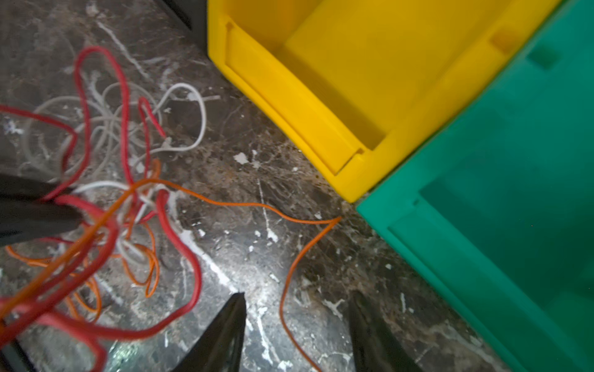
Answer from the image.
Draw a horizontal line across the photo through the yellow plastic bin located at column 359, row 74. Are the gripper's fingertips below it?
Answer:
Yes.
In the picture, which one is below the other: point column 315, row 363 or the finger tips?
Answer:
Point column 315, row 363.
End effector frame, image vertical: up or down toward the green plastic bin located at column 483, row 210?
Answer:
Up.
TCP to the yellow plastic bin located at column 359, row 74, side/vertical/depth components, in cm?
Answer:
Right by 4.2 centimetres, up by 8.7 centimetres, forward by 9.5 centimetres.
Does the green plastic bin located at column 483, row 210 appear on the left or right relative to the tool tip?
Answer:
Right.
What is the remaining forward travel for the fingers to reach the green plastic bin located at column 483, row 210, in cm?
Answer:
~4.0 centimetres.
